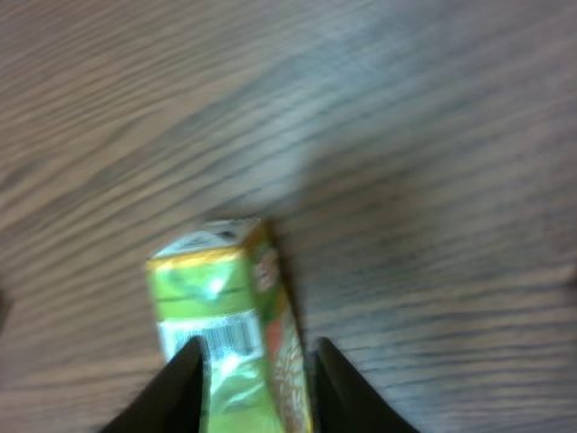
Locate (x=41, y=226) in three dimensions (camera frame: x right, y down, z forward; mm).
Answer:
(-140, 6, 209)

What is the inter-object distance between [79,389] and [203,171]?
0.155m

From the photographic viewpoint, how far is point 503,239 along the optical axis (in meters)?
0.176

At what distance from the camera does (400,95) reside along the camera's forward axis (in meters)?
0.171

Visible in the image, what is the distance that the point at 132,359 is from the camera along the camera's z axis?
0.215m

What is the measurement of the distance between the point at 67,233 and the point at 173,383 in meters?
0.174

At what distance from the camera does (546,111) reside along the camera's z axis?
16.5 cm

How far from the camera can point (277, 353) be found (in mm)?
149

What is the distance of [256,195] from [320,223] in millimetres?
33

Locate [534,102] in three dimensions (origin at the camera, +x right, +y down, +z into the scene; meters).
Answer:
(0.099, -0.046, 0.165)

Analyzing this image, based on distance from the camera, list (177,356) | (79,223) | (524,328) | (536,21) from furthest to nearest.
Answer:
1. (79,223)
2. (524,328)
3. (536,21)
4. (177,356)

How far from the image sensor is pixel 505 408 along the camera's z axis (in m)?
0.188

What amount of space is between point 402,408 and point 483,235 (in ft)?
0.305

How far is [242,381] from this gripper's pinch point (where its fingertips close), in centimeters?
4.5

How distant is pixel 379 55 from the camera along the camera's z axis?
6.68 inches

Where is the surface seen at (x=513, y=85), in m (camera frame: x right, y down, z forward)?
(0.091, -0.053, 0.165)

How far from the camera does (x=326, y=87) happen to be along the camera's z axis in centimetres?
17.5

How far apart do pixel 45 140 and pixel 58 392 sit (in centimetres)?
15.2

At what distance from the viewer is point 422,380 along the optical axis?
7.55 inches

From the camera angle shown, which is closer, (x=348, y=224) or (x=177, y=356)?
(x=177, y=356)

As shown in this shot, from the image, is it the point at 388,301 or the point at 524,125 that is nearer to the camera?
the point at 524,125

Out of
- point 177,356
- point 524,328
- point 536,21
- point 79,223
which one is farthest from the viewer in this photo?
point 79,223

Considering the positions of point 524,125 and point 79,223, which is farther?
point 79,223

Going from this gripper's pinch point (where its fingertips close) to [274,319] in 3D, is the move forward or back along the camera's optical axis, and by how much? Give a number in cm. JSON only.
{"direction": "forward", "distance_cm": 6.1}

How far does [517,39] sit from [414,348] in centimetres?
14.0

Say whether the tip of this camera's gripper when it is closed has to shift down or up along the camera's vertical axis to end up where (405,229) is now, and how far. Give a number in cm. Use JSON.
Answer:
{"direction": "up", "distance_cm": 2.9}

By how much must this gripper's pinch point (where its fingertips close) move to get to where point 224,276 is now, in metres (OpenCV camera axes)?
(-0.014, -0.014, 0.037)
